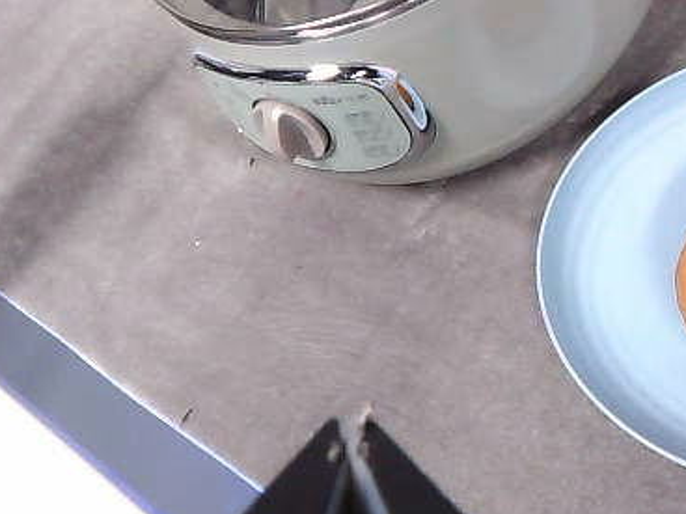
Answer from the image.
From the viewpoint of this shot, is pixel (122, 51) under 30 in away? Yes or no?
Yes
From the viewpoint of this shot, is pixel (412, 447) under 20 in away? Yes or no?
Yes
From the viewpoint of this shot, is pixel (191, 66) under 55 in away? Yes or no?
Yes
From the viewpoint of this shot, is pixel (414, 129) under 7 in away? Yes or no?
No
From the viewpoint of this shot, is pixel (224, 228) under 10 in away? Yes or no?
No
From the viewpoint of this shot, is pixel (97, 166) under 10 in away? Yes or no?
No
